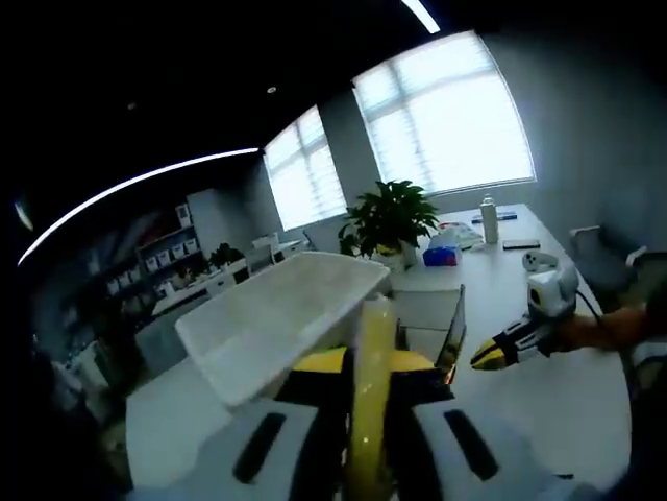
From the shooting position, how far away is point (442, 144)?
1.92 m

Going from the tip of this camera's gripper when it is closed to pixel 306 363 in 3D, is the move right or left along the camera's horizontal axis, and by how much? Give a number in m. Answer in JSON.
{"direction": "left", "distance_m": 0.022}

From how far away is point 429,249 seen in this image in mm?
816

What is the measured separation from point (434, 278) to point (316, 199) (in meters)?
2.79

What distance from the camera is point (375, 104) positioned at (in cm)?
208.6

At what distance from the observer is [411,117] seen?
1.95 metres

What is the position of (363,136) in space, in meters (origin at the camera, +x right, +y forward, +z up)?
(0.082, 2.316, 1.432)

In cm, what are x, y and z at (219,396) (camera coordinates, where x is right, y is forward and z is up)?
(-9.6, 10.9, -9.7)

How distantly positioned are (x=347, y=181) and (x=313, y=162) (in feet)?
2.26

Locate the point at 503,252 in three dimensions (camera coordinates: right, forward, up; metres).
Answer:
(0.578, 0.721, 0.022)

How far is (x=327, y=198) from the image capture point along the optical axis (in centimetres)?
307.3

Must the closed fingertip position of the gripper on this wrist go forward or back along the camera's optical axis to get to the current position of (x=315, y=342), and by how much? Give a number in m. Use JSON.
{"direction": "forward", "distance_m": 0.042}

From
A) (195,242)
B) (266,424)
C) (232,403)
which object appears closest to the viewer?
(266,424)

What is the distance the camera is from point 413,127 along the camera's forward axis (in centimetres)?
200.3

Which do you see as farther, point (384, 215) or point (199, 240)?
point (199, 240)

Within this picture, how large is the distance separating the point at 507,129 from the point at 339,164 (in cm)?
205.2

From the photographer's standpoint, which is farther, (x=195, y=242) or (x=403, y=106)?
(x=195, y=242)

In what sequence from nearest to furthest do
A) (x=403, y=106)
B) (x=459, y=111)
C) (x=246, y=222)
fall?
(x=459, y=111) < (x=403, y=106) < (x=246, y=222)

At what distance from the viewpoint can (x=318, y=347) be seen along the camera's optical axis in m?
0.17

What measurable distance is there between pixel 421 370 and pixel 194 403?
624mm

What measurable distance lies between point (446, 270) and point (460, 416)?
29.75 inches

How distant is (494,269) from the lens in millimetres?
622

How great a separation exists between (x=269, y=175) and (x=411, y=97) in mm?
2800

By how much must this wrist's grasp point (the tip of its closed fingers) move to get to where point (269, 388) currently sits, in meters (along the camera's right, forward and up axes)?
(-0.059, 0.003, -0.043)

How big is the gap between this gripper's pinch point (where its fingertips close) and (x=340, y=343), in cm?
7.0

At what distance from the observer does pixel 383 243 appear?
81.6 centimetres

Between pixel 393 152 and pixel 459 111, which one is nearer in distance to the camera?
pixel 459 111
